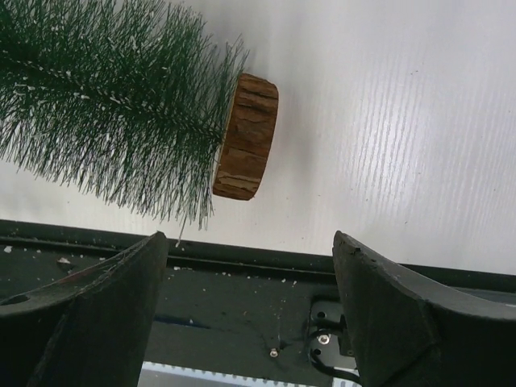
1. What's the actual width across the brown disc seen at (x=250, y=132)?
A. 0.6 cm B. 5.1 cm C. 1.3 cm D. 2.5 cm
D
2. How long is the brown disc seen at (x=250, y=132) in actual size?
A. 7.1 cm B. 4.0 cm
A
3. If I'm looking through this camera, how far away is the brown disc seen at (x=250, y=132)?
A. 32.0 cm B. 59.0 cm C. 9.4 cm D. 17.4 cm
D
